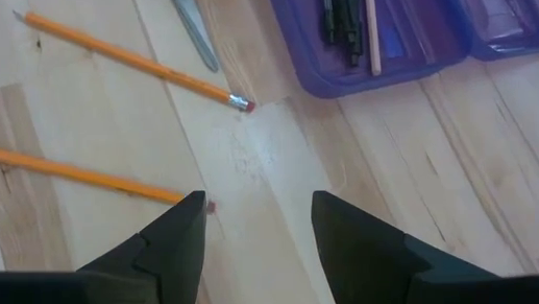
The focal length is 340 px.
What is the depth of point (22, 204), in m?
0.215
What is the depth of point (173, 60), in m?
0.256
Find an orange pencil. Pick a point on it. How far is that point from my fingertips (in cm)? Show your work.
Where the fingertips would meet: pixel (259, 203), depth: about 10.9 cm
Orange pencil: pixel (72, 34), depth: about 24.4 cm
Forward = object depth - fingertip depth = 24.4 - 10.9 = 13.5 cm
Right of the fingertips: about -12.3 cm
Down from the fingertips: about -9.9 cm
Distance = sqrt(forward^2 + right^2 + down^2) = sqrt(13.5^2 + (-12.3)^2 + (-9.9)^2) = 20.8 cm
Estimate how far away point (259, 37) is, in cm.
27.2
